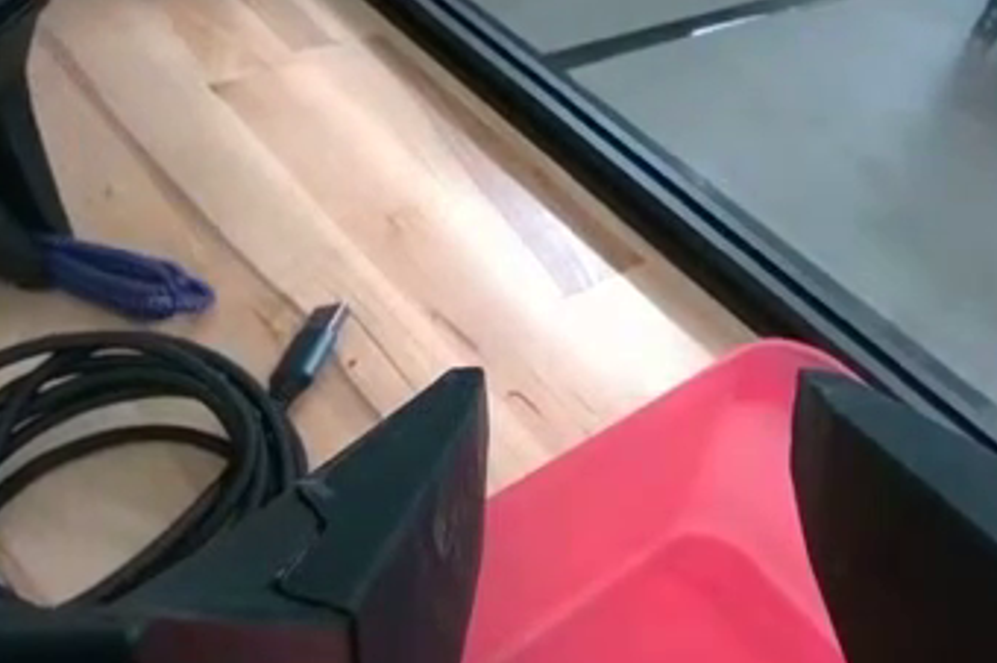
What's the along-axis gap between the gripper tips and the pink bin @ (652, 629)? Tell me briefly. Approximately 9.9 centimetres.
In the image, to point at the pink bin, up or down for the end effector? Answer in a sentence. Shift down, then it points at the pink bin.
